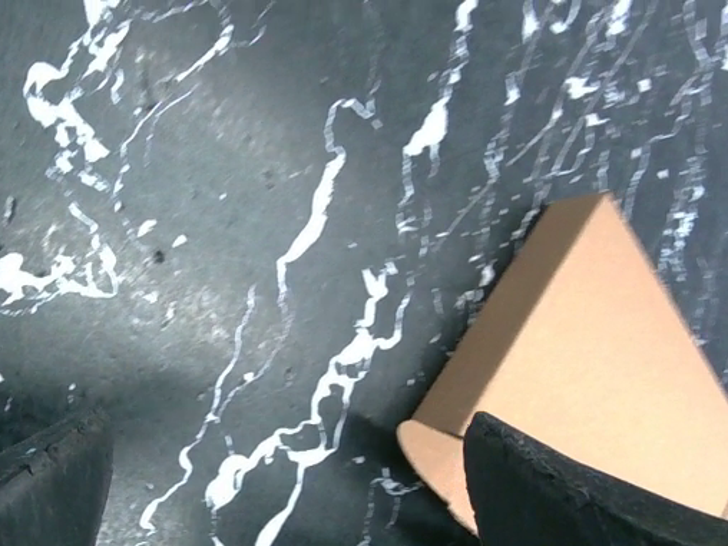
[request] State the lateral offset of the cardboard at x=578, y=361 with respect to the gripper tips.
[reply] Roughly 12.5 cm to the right.
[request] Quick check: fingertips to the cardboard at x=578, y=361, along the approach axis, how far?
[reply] Still 8.5 cm.
